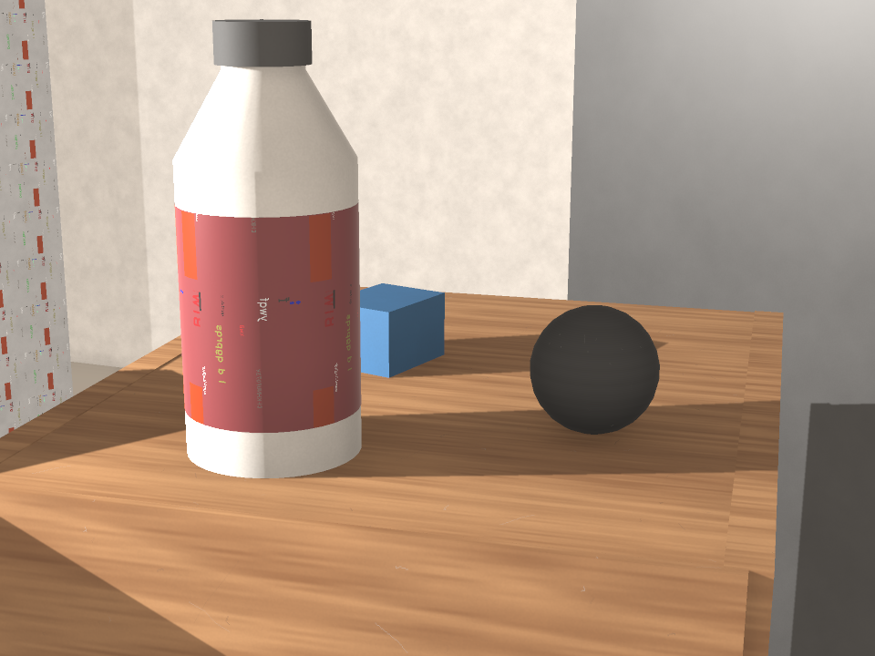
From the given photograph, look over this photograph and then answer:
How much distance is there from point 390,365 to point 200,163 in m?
0.15

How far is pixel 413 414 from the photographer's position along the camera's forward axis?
0.46 meters

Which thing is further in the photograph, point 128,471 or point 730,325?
point 730,325

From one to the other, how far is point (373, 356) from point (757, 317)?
196 mm

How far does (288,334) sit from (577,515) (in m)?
0.10

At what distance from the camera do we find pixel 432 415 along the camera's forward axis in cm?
46.2

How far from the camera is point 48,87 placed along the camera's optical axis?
305.8 centimetres

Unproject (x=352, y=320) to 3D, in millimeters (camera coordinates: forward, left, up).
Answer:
(409, 27, 2)

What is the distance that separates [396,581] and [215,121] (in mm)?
145

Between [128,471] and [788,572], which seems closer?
[128,471]

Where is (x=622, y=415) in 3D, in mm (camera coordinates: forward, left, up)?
(427, -61, -29)

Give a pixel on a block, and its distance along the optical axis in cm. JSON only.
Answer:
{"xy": [400, 328], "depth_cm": 50.8}

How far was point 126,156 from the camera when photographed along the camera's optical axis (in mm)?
4092

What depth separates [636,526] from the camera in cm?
36.8

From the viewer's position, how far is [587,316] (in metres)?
0.43

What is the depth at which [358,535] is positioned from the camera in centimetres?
36.5

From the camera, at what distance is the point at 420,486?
39.7 centimetres
